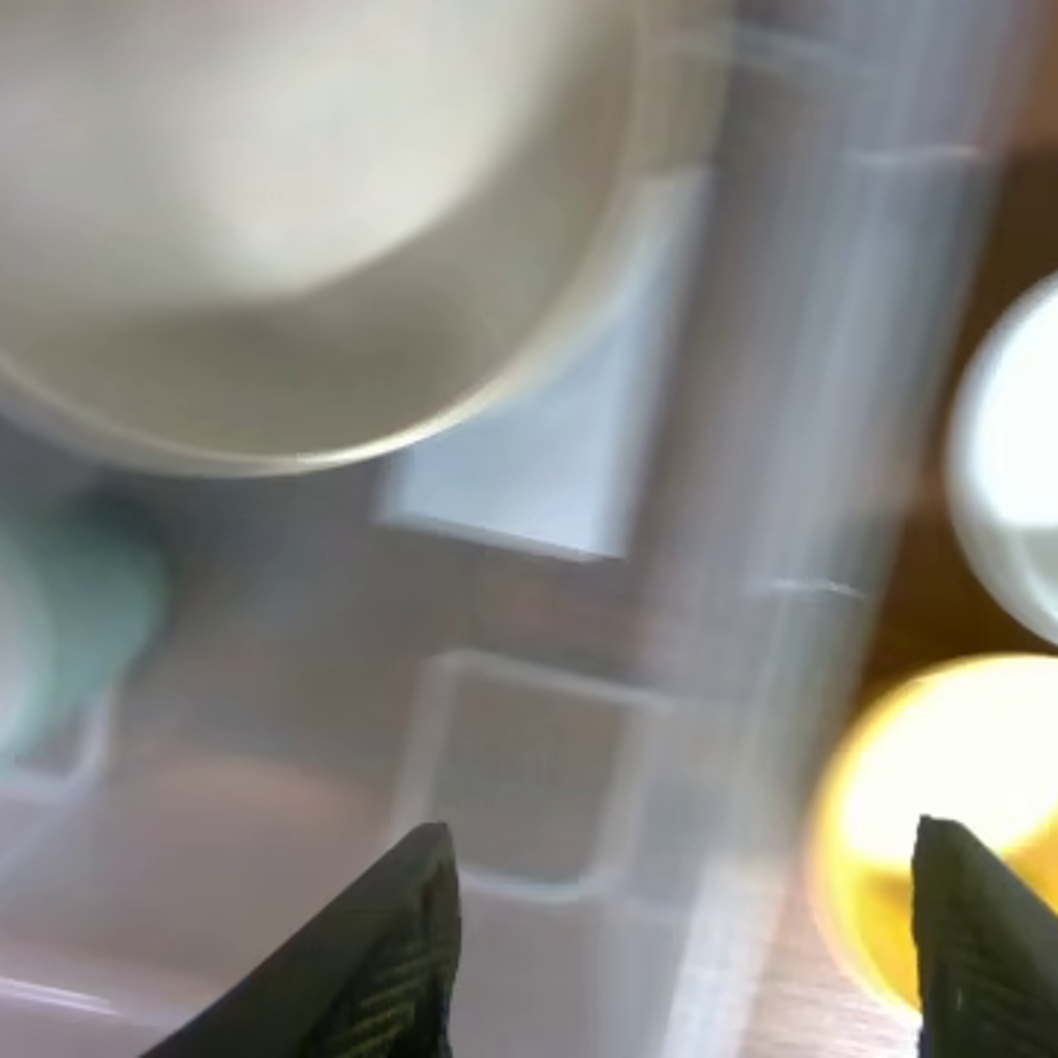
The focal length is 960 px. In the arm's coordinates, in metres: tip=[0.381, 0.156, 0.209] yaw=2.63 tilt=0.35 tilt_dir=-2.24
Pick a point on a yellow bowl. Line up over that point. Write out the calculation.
Yellow bowl: at (1030, 747)
Spot straight below the gripper: (628, 579)
Gap right in the image ≈ 0.135 m
Gap up in the image ≈ -0.057 m
Image right, in the arm's axes = (cos(yaw), sin(yaw)) = (cos(2.63), sin(2.63)) = (-0.872, 0.490)
Image up, in the arm's axes = (-sin(yaw), cos(yaw)) = (-0.490, -0.872)
Move = gap right × image right + gap up × image up = 0.135 × (-0.872, 0.490) + (-0.057) × (-0.490, -0.872) = (-0.090, 0.116) m
Goal = tip + move = (0.381, 0.156) + (-0.090, 0.116) = (0.291, 0.272) m
Length of the move = √((-0.090)² + 0.116²) = 0.147 m
Lined up already (within 0.02 m)? 0.147 ≥ 0.02, so no
